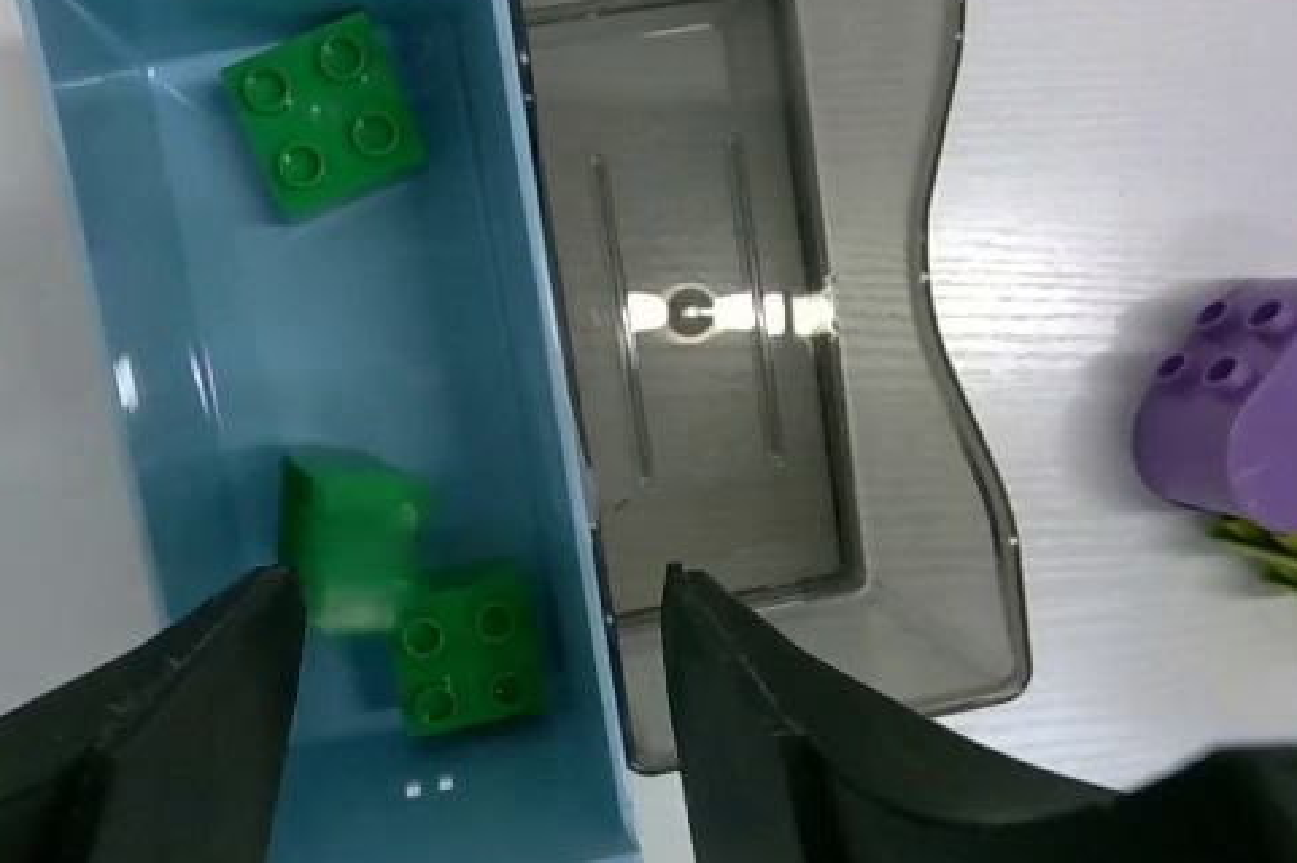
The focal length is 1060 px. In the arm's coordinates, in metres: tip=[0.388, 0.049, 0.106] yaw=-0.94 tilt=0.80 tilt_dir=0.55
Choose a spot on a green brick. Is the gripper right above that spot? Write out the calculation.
Green brick: at (349, 508)
Where the gripper would land: (460, 507)
Offset right in the image ~ -0.022 m
Offset up in the image ~ 0.005 m
Image right, in the arm's axes = (cos(yaw), sin(yaw)) = (cos(-0.94), sin(-0.94)) = (0.590, -0.808)
Image up, in the arm's axes = (-sin(yaw), cos(yaw)) = (0.808, 0.590)
Move = offset right * image right + offset up * image up = -0.022 * (0.590, -0.808) + 0.005 * (0.808, 0.590) = (-0.009, 0.021) m
Target = tip + move = (0.388, 0.049) + (-0.009, 0.021) = (0.379, 0.070) m
Distance to move = sqrt((-0.009)**2 + 0.021**2) = 0.023 m
Lined up (within 0.02 m)? 0.023 >= 0.02, so no
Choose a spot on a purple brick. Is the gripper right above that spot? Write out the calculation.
Purple brick: at (1255, 427)
Where the gripper would land: (460, 507)
Offset right in the image ~ 0.174 m
Offset up in the image ~ 0.018 m
Image right, in the arm's axes = (cos(yaw), sin(yaw)) = (cos(-0.94), sin(-0.94)) = (0.590, -0.808)
Image up, in the arm's axes = (-sin(yaw), cos(yaw)) = (0.808, 0.590)
Move = offset right * image right + offset up * image up = 0.174 * (0.590, -0.808) + 0.018 * (0.808, 0.590) = (0.117, -0.130) m
Target = tip + move = (0.388, 0.049) + (0.117, -0.130) = (0.505, -0.081) m
Distance to move = sqrt(0.117**2 + (-0.130)**2) = 0.175 m
Lined up (within 0.02 m)? 0.175 >= 0.02, so no
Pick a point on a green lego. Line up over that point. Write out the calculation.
Green lego: at (333, 130)
Where the gripper would land: (460, 507)
Offset right in the image ~ -0.026 m
Offset up in the image ~ 0.080 m
Image right, in the arm's axes = (cos(yaw), sin(yaw)) = (cos(-0.94), sin(-0.94)) = (0.590, -0.808)
Image up, in the arm's axes = (-sin(yaw), cos(yaw)) = (0.808, 0.590)
Move = offset right * image right + offset up * image up = -0.026 * (0.590, -0.808) + 0.080 * (0.808, 0.590) = (0.049, 0.068) m
Target = tip + move = (0.388, 0.049) + (0.049, 0.068) = (0.437, 0.117) m
Distance to move = sqrt(0.049**2 + 0.068**2) = 0.084 m
Lined up already (within 0.02 m)? 0.084 >= 0.02, so no
